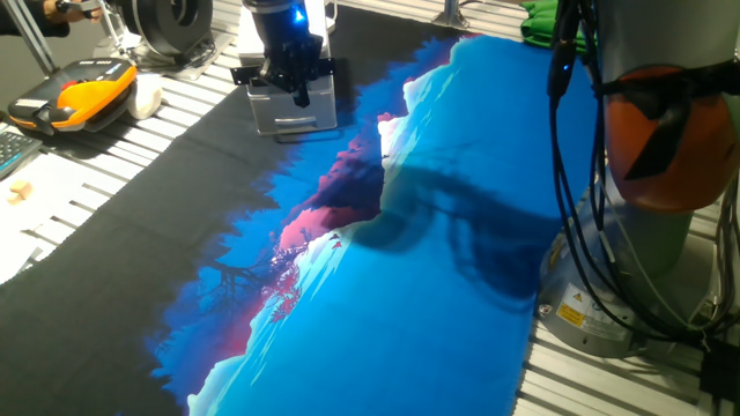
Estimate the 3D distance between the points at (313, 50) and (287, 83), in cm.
7.1
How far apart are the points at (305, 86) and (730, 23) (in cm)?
54.5
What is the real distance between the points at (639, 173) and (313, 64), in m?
0.491
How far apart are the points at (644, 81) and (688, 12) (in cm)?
6.3
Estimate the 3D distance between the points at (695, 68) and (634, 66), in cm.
4.8
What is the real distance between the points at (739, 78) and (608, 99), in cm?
10.3
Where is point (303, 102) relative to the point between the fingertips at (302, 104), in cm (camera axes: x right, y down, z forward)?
0.4, 0.0, -1.6
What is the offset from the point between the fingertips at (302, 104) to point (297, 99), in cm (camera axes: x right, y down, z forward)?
-0.4, -0.3, -2.3
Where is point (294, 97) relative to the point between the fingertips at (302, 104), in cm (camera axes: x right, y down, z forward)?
-0.9, -0.5, -2.7
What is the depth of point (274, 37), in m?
0.713
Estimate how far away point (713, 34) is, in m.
0.438
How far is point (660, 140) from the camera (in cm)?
47.8
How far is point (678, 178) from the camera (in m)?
0.482
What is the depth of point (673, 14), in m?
0.442
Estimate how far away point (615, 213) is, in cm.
66.4
